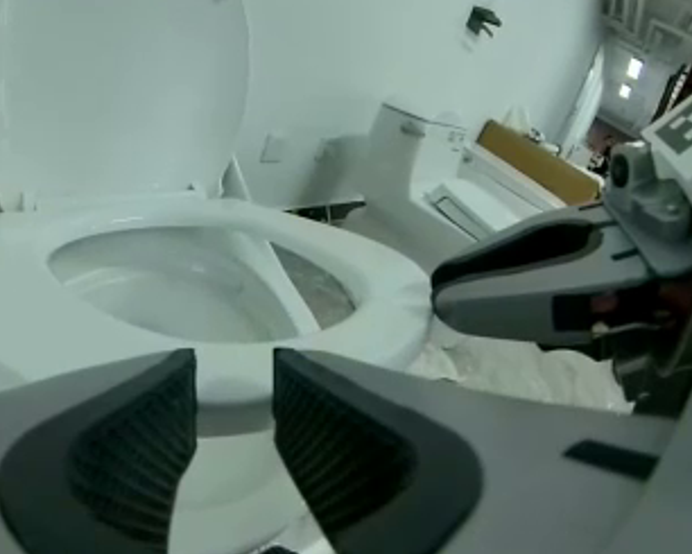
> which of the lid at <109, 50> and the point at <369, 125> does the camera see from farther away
The point at <369, 125>.
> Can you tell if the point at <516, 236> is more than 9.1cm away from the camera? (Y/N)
Y.
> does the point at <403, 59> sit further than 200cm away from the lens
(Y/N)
N.
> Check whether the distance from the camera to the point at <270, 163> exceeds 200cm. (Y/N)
N.
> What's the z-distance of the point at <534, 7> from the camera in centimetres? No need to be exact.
170cm.
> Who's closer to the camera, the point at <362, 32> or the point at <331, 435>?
The point at <331, 435>.
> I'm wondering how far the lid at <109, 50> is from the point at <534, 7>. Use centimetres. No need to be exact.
248cm.
